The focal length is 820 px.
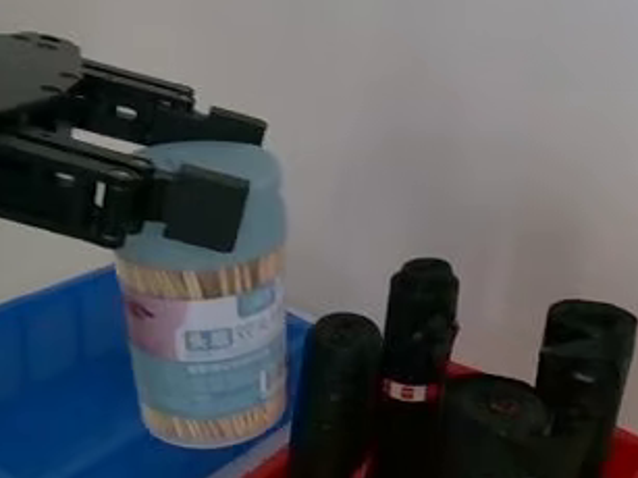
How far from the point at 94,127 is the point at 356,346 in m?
0.16

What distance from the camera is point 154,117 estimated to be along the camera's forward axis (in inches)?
10.36

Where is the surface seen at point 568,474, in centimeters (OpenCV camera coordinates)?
(10.4, 9.9, 33.2)

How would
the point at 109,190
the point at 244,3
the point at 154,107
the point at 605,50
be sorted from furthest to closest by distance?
the point at 244,3
the point at 605,50
the point at 154,107
the point at 109,190

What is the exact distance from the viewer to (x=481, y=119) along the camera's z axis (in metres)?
0.58

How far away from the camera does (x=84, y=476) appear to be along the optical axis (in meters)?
0.42

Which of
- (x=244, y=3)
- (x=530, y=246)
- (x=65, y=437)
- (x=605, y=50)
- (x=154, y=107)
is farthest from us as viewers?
(x=244, y=3)

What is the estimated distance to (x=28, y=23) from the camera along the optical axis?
2.798 ft

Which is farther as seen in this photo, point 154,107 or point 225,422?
point 154,107

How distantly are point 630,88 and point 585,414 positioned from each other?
0.22 metres

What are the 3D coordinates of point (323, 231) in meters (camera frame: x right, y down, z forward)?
(0.005, -0.006, 0.701)

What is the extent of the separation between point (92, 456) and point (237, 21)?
0.40 meters

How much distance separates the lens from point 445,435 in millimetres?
337

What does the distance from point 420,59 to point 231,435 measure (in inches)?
16.31

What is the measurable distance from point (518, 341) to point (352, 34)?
0.27 m

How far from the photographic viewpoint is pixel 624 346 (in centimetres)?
39.7

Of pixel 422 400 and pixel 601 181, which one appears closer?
pixel 422 400

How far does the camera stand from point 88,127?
26.3 centimetres

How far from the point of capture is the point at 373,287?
2.250ft

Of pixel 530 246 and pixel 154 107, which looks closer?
pixel 154 107

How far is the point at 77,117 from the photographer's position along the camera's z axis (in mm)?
257

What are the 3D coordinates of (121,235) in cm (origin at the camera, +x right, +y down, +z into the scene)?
(-4.6, -0.1, 19.4)

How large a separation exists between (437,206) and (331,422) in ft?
0.94
